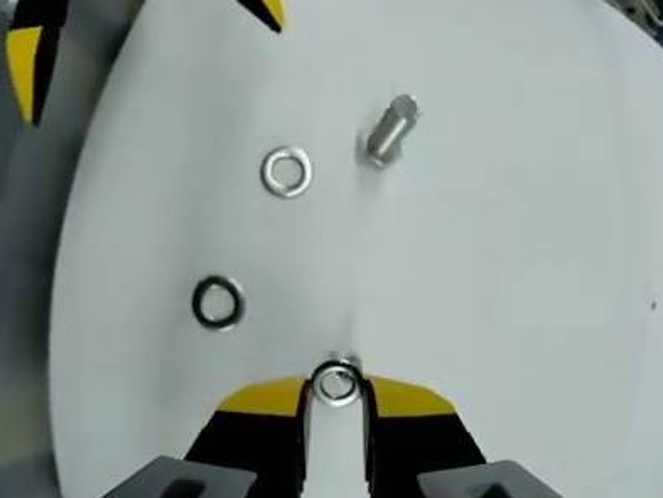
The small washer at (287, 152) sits 24 cm from the camera.
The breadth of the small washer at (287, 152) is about 4 cm.
